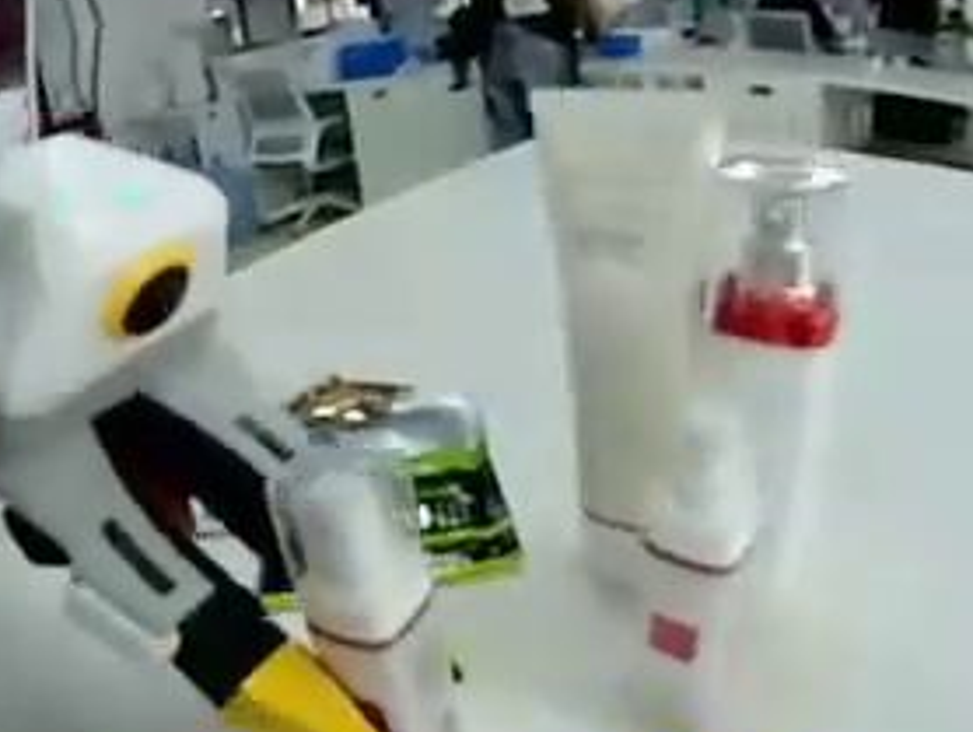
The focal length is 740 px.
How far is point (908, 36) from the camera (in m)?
2.549
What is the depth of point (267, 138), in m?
3.243
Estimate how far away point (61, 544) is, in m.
0.162
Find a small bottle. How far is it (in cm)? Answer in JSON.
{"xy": [348, 520], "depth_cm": 15.7}
